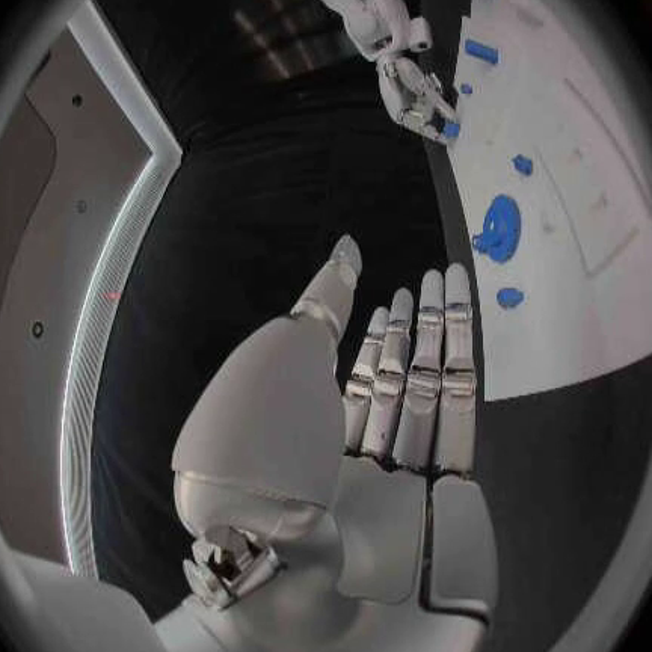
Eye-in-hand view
[request] Need to know the nearer one: point (x=459, y=209) or point (x=163, y=240).
[reply] Point (x=459, y=209)
[request] How far from the camera would you say point (x=189, y=224) is, in centimeters? A rough figure will do.
[reply] 107 cm
[request] Guess how far point (x=326, y=186) is from the lens. In centimeters, please. A rough figure will do.
[reply] 96 cm
[request] Which of these two is further from the camera: point (x=248, y=115), point (x=279, y=252)?
[reply] Point (x=248, y=115)
[request] At what distance from the camera does point (x=153, y=198) appear, in centimeters? A rough figure will do.
[reply] 118 cm
[request] How far is point (x=279, y=252) from point (x=248, y=115), in centimeters? A rough figure will do.
[reply] 116 cm
[request] how far apart point (x=153, y=198) and point (x=326, y=186)
In centimeters, please. A rough figure will do.
[reply] 144 cm
[request] Quick check: how far is point (x=163, y=240) from point (x=459, y=209), in centimeters? A rough figure will do.
[reply] 157 cm
